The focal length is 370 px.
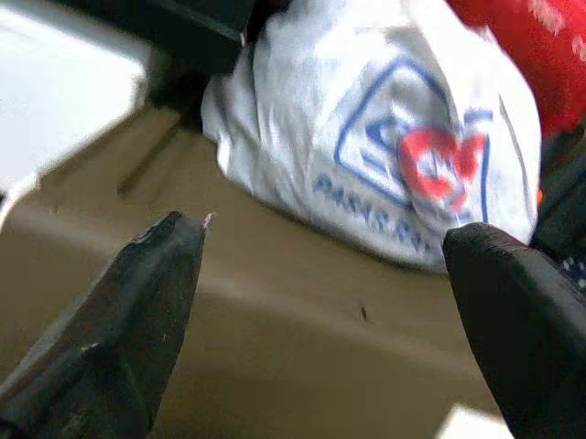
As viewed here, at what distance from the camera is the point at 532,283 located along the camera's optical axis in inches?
2.67

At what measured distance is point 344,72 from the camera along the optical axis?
11.00 inches

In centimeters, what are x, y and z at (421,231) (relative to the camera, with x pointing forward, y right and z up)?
(30.7, 10.5, -1.3)

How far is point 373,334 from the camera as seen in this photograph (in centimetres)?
22.1

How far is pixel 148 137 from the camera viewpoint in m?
0.28

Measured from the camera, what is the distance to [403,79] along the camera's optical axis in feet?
0.92

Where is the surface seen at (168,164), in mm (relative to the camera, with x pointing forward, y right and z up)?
(278, -93, 38)

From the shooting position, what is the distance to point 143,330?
64 mm

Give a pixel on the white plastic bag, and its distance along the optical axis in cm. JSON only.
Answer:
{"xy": [403, 155], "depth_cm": 28.9}

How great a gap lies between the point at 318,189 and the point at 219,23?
0.14 metres

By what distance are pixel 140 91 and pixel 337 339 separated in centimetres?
24.0

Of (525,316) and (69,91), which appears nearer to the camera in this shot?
(525,316)

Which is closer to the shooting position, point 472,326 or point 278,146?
point 472,326

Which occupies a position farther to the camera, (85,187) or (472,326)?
(85,187)

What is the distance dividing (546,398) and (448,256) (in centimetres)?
4.2

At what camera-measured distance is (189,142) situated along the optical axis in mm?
326

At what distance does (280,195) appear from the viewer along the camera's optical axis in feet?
0.99

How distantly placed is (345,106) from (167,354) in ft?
0.79
